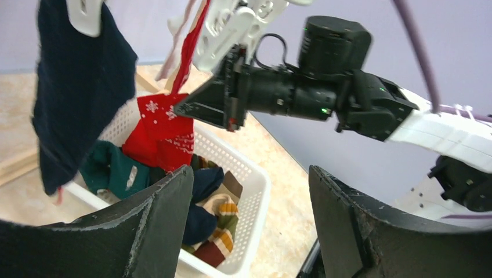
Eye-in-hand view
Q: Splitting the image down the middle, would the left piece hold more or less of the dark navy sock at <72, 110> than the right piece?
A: more
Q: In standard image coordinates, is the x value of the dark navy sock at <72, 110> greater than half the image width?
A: no
